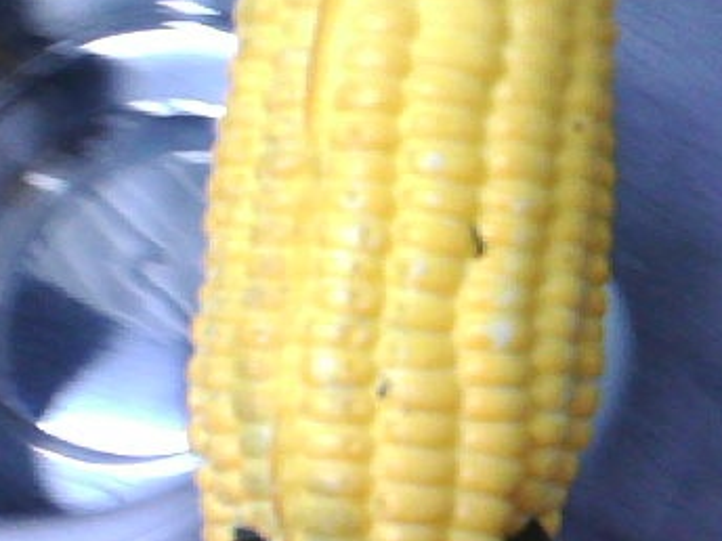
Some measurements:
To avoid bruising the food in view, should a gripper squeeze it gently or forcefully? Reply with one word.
Gently

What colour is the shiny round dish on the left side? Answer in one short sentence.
The shiny round dish is silver.

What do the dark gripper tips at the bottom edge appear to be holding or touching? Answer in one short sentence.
They appear to be holding an ear of corn.

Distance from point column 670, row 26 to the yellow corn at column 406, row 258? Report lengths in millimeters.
349 mm.

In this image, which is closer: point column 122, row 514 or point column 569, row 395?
Point column 569, row 395.

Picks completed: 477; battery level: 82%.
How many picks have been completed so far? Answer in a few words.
477 picks

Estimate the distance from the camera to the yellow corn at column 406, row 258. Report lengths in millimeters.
96 mm.

